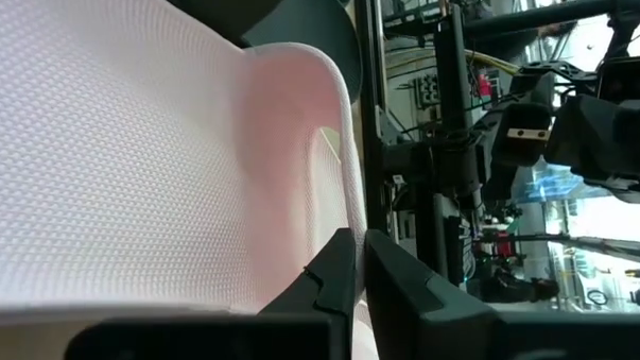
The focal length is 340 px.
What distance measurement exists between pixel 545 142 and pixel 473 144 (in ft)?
0.35

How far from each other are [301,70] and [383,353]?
105 mm

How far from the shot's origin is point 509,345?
3.5cm

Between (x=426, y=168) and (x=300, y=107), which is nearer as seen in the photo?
(x=300, y=107)

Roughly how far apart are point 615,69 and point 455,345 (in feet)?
1.23

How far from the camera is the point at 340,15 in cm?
20.8

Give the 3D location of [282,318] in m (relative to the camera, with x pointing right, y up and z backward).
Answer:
(-0.004, -0.014, -0.035)

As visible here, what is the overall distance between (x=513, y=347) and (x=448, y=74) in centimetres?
89.0

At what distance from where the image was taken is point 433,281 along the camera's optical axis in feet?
0.23

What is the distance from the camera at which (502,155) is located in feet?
1.14

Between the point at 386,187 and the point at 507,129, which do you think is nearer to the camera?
the point at 507,129

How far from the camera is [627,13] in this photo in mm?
751

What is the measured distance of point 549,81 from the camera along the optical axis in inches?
21.00

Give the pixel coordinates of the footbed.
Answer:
(109,149)

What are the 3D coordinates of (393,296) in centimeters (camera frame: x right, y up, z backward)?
(1.5, -2.4, -6.9)

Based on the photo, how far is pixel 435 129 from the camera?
18.47 inches

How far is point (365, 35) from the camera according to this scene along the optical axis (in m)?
0.53

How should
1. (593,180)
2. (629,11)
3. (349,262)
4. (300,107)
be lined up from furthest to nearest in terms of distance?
(629,11), (593,180), (300,107), (349,262)
